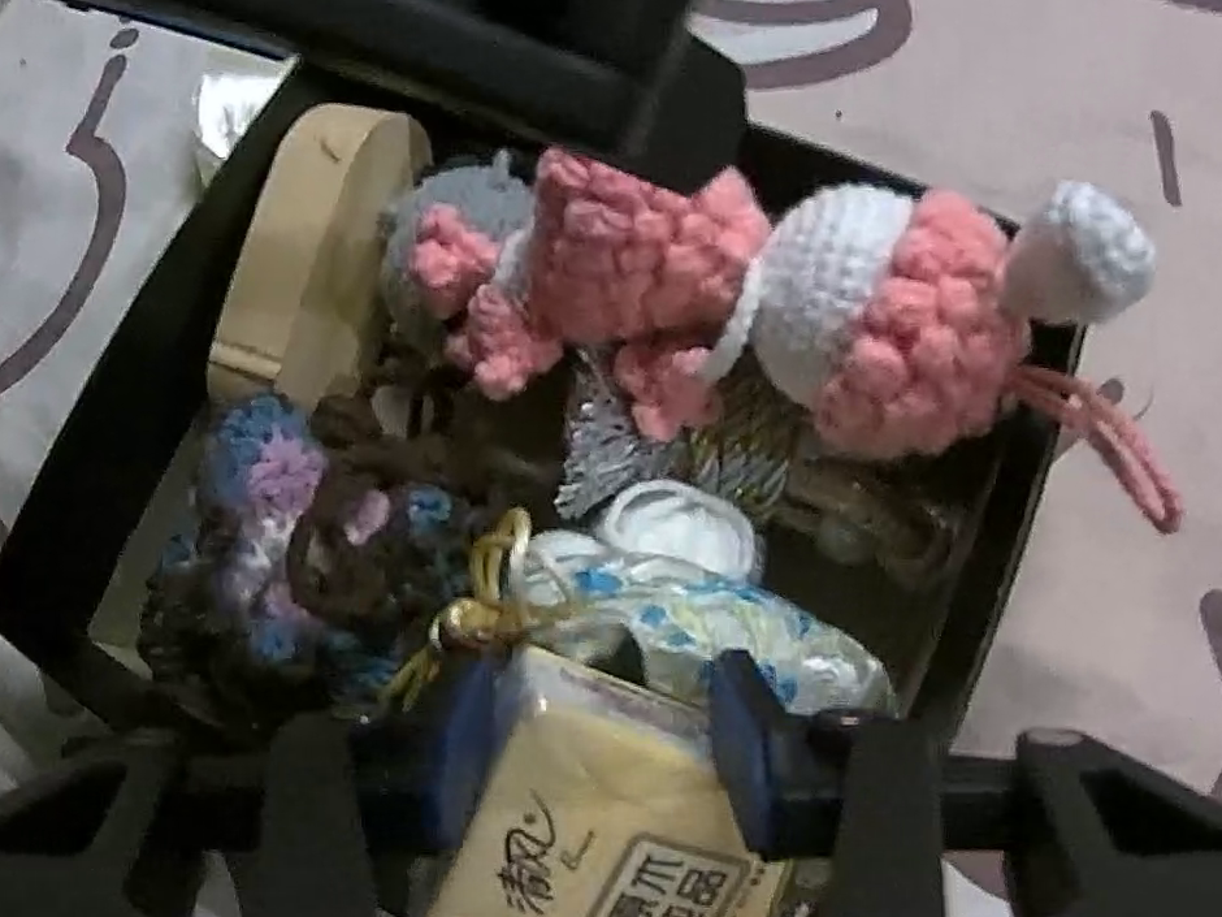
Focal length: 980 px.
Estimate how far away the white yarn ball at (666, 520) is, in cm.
21.0
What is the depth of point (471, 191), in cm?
22.7
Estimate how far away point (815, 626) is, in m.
0.183
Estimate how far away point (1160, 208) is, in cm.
26.0
